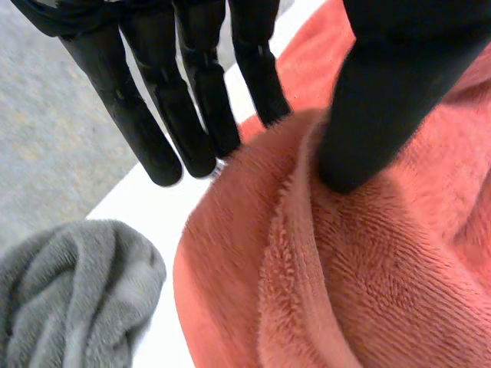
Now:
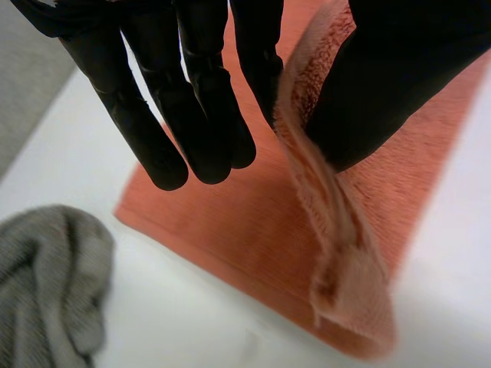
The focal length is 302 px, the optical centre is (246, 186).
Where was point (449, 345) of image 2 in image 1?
out of view
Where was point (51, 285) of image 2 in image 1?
[85, 303]
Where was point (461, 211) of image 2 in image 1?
out of view
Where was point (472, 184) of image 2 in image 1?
out of view
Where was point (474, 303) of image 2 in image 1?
out of view
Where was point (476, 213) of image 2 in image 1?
out of view
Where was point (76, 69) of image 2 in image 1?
hidden
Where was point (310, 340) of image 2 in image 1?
out of view
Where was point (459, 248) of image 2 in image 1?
out of view
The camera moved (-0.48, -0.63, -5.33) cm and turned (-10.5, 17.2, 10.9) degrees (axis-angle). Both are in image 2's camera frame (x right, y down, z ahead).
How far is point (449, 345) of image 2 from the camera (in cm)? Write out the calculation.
In image 1: out of view, so can't triangulate
Estimated depth ≈ 17.3 cm
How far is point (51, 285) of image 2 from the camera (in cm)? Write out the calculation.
In image 1: (85, 303)
Lens distortion: small
Without the rotation = (85, 303) rotated by (10.5, -17.2, -10.9) degrees = (-13, 303)
Shift in x = -13 - 51 = -64 px
Pixels from centre = -13 - 246 = -259 px
Depth = (focal length * move right - pixels from centre * move ahead) / shift = (302 * (-0.48) - (-259) * (-5.33)) / (-64) = (-144.96 - 1380.47) / (-64) = -1525.43 / (-64) = 23.8 cm
